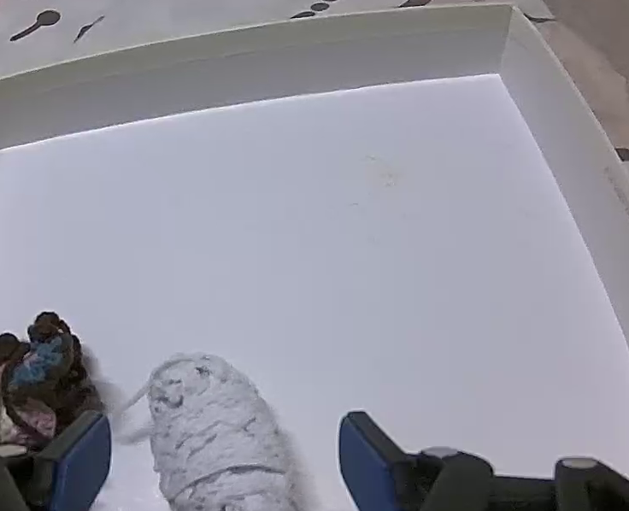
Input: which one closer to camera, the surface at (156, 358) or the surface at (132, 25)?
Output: The surface at (156, 358).
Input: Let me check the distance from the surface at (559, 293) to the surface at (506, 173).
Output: Approximately 7.3 centimetres.
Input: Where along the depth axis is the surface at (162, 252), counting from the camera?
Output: Approximately 29.4 centimetres.
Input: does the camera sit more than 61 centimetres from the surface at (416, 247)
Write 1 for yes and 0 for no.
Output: 0
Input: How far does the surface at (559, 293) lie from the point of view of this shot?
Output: Approximately 28.2 centimetres.
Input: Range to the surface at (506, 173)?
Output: Approximately 32.1 centimetres.
